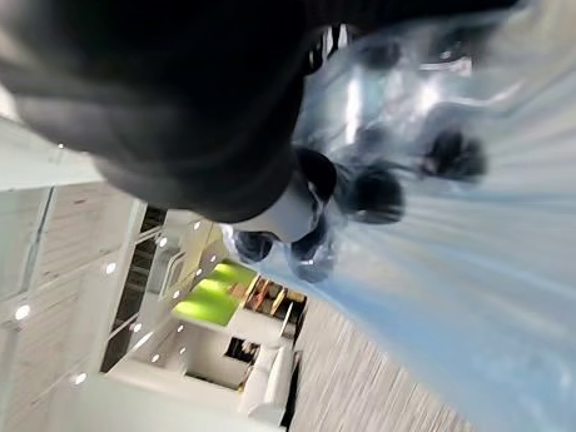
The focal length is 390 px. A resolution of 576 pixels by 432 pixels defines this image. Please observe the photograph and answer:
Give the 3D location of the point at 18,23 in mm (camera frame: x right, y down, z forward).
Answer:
(-28, -20, 43)

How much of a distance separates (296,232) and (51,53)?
4.04 inches

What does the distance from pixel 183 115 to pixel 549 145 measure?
19.4 cm

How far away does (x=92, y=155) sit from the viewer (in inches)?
2.41

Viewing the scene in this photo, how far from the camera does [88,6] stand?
0.135 feet

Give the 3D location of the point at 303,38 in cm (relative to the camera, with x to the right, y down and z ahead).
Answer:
(0.2, -2.8, 6.3)

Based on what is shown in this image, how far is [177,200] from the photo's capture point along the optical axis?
7.3cm

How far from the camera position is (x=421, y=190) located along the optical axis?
7.91 inches

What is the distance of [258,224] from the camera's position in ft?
0.425

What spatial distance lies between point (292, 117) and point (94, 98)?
0.032 meters

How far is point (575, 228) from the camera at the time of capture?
18.2 centimetres

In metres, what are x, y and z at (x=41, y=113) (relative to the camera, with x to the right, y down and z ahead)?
(-0.033, -0.014, 0.054)

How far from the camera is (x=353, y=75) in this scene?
194mm

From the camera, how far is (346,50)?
0.609 feet

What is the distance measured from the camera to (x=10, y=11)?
1.68 inches

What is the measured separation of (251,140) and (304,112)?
0.147 metres

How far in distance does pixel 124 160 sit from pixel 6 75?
1.7 centimetres
